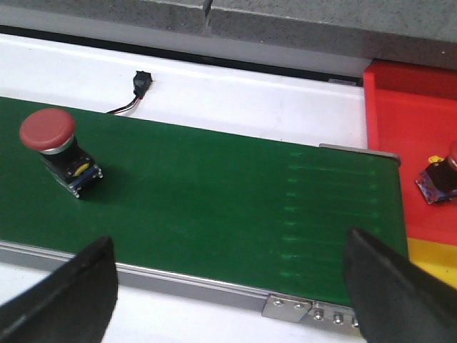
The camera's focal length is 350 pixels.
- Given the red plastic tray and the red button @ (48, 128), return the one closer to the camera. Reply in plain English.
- The red button is nearer the lens.
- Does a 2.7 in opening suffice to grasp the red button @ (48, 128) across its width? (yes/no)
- yes
